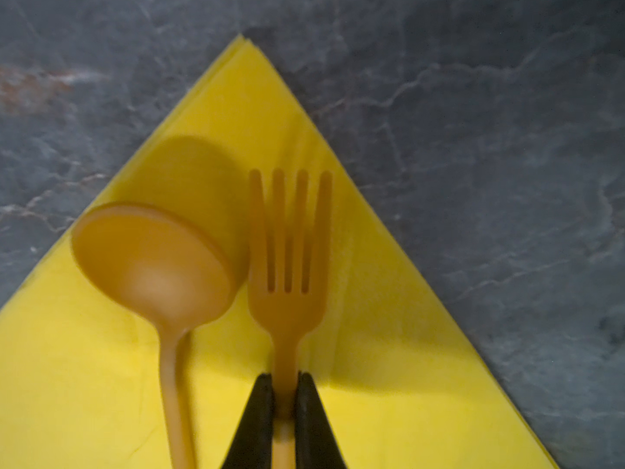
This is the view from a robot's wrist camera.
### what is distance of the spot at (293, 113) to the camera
0.069 meters

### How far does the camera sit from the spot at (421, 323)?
0.094 meters

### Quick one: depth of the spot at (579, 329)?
0.099 meters

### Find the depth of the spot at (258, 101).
0.067 meters

